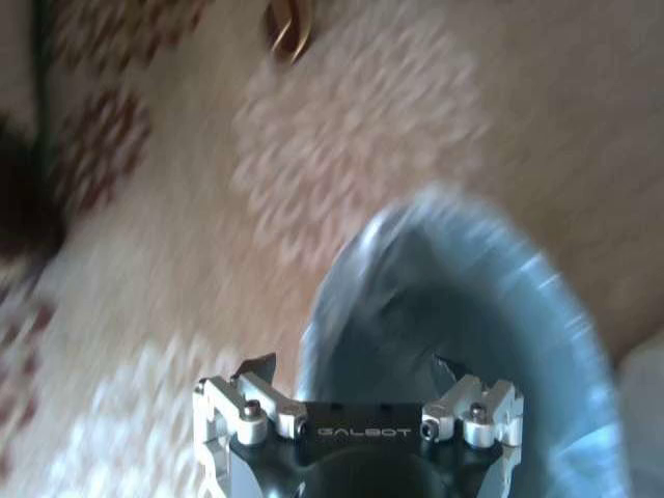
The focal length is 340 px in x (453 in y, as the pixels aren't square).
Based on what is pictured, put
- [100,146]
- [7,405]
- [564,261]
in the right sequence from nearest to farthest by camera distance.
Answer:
[564,261]
[7,405]
[100,146]

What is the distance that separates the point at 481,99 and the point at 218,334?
0.533 m

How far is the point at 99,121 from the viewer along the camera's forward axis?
0.678 metres

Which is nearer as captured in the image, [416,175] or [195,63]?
[416,175]

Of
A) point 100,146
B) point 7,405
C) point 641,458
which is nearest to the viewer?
point 641,458

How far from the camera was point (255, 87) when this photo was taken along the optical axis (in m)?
0.645

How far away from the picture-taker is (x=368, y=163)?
1.889ft

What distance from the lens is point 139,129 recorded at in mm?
660

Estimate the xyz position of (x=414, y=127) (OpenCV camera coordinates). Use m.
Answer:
(0.134, -0.162, 0.581)

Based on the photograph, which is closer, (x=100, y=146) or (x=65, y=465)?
(x=65, y=465)

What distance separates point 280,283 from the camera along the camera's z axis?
0.545 m

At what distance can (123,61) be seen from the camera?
2.325ft

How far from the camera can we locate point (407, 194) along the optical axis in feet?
1.817

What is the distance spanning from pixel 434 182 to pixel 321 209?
19.0 centimetres

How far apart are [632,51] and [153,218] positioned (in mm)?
855

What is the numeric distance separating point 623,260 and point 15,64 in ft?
3.456

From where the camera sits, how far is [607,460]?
22.7 centimetres

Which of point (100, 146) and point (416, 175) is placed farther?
point (100, 146)

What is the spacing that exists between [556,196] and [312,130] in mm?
408

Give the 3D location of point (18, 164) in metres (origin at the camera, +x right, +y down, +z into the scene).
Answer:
(-0.532, -0.109, 0.557)

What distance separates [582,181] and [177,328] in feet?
2.194

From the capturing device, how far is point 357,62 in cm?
62.7

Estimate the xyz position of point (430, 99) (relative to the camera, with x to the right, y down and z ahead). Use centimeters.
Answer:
(16.4, -20.2, 59.0)
